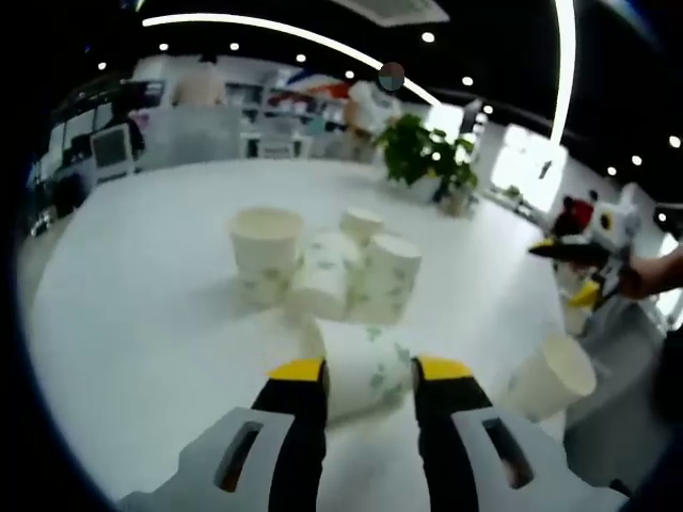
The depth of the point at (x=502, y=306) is 0.33 m.
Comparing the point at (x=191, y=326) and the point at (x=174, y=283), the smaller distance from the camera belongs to the point at (x=191, y=326).
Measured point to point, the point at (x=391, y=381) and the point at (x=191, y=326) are 0.18 m apart.
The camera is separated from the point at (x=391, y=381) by 0.12 m.
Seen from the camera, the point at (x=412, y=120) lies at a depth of 0.67 m.
